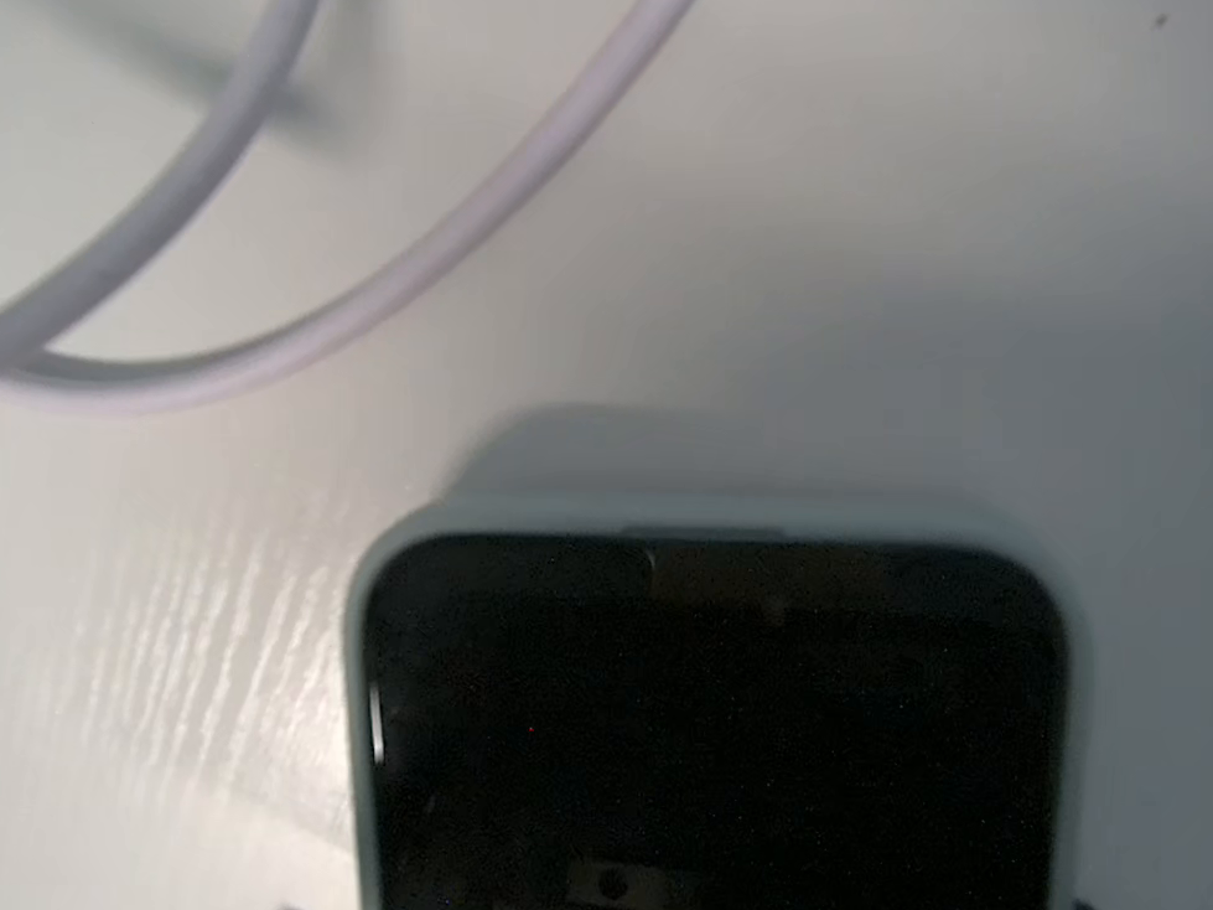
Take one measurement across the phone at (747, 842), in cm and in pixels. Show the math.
Physical size ≈ 7.5 cm
Edge pixels: (361, 842), (1069, 842)
Size in the image = 1069 - 361 = 708 px
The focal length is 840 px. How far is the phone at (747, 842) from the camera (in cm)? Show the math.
Distance = focal length × physical size / size in the image = 840 × 7.5 / 708 = 8.9 cm
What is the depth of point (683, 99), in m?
0.083
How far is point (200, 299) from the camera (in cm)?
9.5
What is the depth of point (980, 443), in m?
0.085
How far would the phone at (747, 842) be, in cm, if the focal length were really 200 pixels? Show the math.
Distance = focal length × physical size / size in the image = 200 × 7.5 / 708 = 2.1 cm
